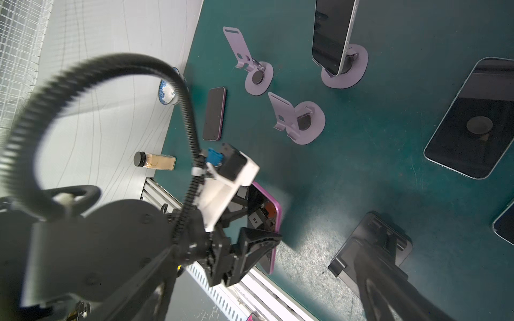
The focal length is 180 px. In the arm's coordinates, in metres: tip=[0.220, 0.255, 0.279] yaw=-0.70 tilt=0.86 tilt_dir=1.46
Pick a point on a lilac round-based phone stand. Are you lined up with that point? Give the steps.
Lilac round-based phone stand: pixel (340, 81)
Going straight down, the gripper lands at: (347, 218)
Offset right in the image ≈ 0.009 m (measured in the arm's xy plane; from this camera angle, the point appears left of the landing spot)
Offset up in the image ≈ 0.241 m
Image right, in the arm's axes = (cos(yaw), sin(yaw)) = (cos(-0.70), sin(-0.70)) = (0.765, -0.644)
Image up, in the arm's axes = (-sin(yaw), cos(yaw)) = (0.644, 0.765)
Move = offset right × image right + offset up × image up = 0.009 × (0.765, -0.644) + 0.241 × (0.644, 0.765) = (0.162, 0.179) m
Goal = tip + move = (0.220, 0.255) + (0.162, 0.179) = (0.382, 0.434) m
Length of the move = √(0.162² + 0.179²) = 0.241 m
Lined up (within 0.02 m)? 0.241 ≥ 0.02, so no
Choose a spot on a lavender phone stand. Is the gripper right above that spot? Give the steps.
Lavender phone stand: pixel (302, 119)
Going straight down, the gripper lands at: (347, 218)
Offset right in the image ≈ -0.067 m
Offset up in the image ≈ 0.182 m
Image right, in the arm's axes = (cos(yaw), sin(yaw)) = (cos(-0.70), sin(-0.70)) = (0.765, -0.644)
Image up, in the arm's axes = (-sin(yaw), cos(yaw)) = (0.644, 0.765)
Move = offset right × image right + offset up × image up = -0.067 × (0.765, -0.644) + 0.182 × (0.644, 0.765) = (0.066, 0.182) m
Goal = tip + move = (0.220, 0.255) + (0.066, 0.182) = (0.286, 0.437) m
Length of the move = √(0.066² + 0.182²) = 0.194 m
Lined up (within 0.02 m)? 0.194 ≥ 0.02, so no
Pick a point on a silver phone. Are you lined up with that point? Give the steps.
Silver phone: pixel (334, 18)
Going straight down, the gripper lands at: (347, 218)
Offset right in the image ≈ 0.025 m (measured in the arm's xy plane; from this camera angle, the point appears left of the landing spot)
Offset up in the image ≈ 0.262 m
Image right, in the arm's axes = (cos(yaw), sin(yaw)) = (cos(-0.70), sin(-0.70)) = (0.765, -0.644)
Image up, in the arm's axes = (-sin(yaw), cos(yaw)) = (0.644, 0.765)
Move = offset right × image right + offset up × image up = 0.025 × (0.765, -0.644) + 0.262 × (0.644, 0.765) = (0.188, 0.184) m
Goal = tip + move = (0.220, 0.255) + (0.188, 0.184) = (0.408, 0.439) m
Length of the move = √(0.188² + 0.184²) = 0.263 m
Lined up (within 0.02 m)? 0.263 ≥ 0.02, so no
